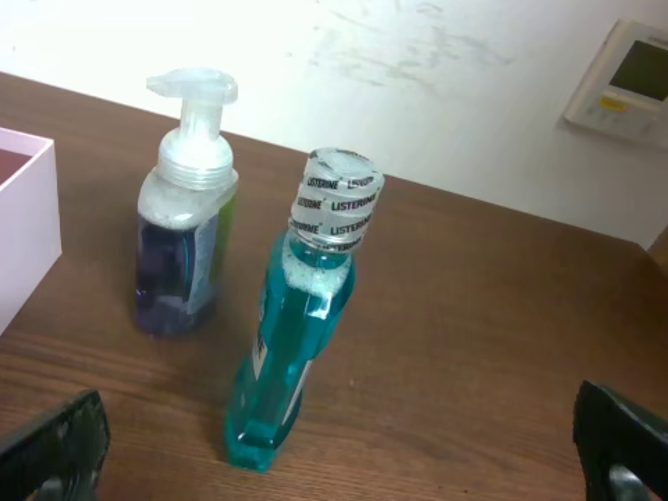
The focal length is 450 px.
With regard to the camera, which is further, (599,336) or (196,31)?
(196,31)

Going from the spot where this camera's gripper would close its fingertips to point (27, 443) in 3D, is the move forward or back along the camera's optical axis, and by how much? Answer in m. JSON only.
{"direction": "back", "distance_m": 0.025}

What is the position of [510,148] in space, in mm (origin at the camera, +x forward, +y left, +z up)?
(618, -240, 139)

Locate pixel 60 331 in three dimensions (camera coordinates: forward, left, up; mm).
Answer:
(282, 175, -52)

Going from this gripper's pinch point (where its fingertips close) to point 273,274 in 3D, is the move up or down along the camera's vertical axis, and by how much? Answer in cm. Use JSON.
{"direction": "up", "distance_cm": 2.4}

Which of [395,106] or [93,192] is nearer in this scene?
[93,192]

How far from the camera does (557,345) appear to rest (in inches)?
16.89

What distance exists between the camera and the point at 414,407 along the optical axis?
318mm

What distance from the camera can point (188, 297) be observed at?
288mm

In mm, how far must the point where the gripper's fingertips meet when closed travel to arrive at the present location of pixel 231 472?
181

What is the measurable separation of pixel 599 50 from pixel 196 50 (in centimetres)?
48.8

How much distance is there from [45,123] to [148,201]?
33.0 centimetres

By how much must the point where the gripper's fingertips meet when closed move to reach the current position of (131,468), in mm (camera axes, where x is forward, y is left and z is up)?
(136, 103, -79)

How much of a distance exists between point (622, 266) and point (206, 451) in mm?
604

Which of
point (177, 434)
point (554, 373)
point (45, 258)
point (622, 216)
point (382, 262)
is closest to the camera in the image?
point (177, 434)

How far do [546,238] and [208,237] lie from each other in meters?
0.51

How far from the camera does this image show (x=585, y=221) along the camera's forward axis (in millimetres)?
690

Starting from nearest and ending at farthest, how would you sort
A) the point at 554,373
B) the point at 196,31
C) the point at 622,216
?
1. the point at 554,373
2. the point at 196,31
3. the point at 622,216

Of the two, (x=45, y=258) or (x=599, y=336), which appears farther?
(x=599, y=336)

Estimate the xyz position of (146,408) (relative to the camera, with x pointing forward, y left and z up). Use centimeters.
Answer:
(25.9, 10.9, -9.2)

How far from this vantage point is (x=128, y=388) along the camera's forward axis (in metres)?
0.27

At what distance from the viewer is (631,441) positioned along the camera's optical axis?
7.6 cm

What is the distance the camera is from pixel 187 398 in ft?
0.89

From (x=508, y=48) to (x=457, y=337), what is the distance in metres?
0.37

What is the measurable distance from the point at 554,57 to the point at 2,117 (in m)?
0.64

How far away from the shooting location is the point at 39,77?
1.801 feet

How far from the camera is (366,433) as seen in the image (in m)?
0.29
